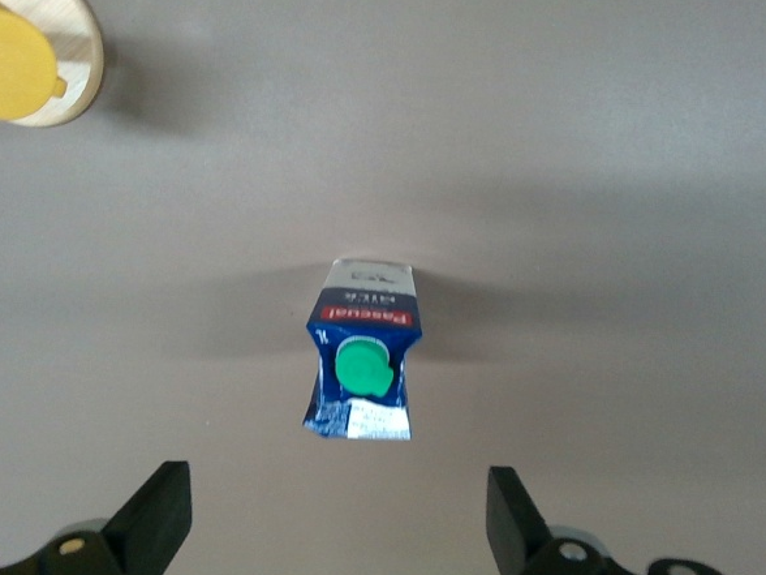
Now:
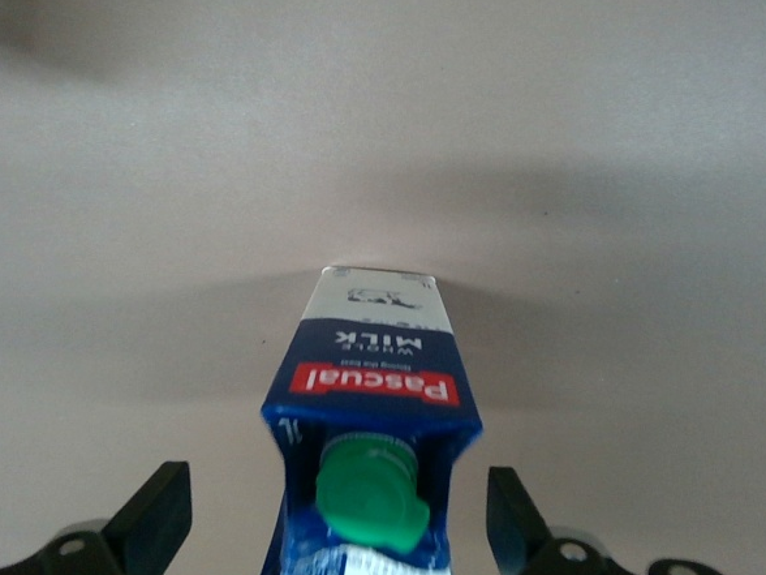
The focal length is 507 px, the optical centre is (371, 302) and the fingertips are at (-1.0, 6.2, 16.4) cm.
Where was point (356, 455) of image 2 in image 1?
[356, 348]
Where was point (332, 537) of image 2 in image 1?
[343, 391]
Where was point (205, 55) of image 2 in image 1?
[256, 115]
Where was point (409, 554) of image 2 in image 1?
[383, 397]
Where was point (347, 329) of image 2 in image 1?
[351, 292]
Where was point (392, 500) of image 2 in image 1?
[374, 369]
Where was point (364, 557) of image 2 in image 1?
[360, 405]
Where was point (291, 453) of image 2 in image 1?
[322, 347]
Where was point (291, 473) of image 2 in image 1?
[322, 360]
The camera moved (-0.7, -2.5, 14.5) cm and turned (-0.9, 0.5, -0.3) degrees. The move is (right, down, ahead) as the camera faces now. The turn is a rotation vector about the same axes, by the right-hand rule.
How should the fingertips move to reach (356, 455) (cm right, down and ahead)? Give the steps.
Match in image 1: (356, 348)
Lens distortion: small
With the camera's turn undone = (356, 348) rotated by (0.9, -0.5, 0.3) degrees = (351, 340)
Parallax in y = 340 - 455 = -115 px
Pixels from centre = 340 - 302 = 38 px
Depth = (focal length * move down - pixels from centre * move ahead) / parallax = (507 * (-2.5) - 38 * 14.5) / (-115) = (-1267.5 - 551) / (-115) = -1818.5 / (-115) = 15.8 cm
Right of the camera = (x - centre x) * depth / focal length = (356 - 371) * 15.8 / 507 = -0.5 cm
Down from the camera = (y - centre y) * depth / focal length = (455 - 302) * 15.8 / 507 = 4.8 cm
From the fingertips = (right, down, depth) - fingertips = (-0.5, 4.8, 15.8) - (-1.0, 6.2, 16.4) = (0.5, -1.4, -0.6) cm
Between the fingers? maybe
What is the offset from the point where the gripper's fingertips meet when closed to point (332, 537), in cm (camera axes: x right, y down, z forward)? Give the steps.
Match in image 1: (343, 391)
Lens distortion: small
With the camera's turn undone = (343, 391) rotated by (0.9, -0.5, 0.3) degrees = (338, 383)
Parallax in y = 383 - 537 = -154 px
Pixels from centre = 383 - 302 = 81 px
Depth = (focal length * move down - pixels from centre * move ahead) / parallax = (507 * (-2.5) - 81 * 14.5) / (-154) = (-1267.5 - 1174.5) / (-154) = -2442 / (-154) = 15.9 cm
Right of the camera = (x - centre x) * depth / focal length = (332 - 371) * 15.9 / 507 = -1.2 cm
Down from the camera = (y - centre y) * depth / focal length = (537 - 302) * 15.9 / 507 = 7.4 cm
From the fingertips = (right, down, depth) - fingertips = (-1.2, 7.4, 15.9) - (-1.0, 6.2, 16.4) = (-0.2, 1.2, -0.5) cm
Between the fingers? maybe
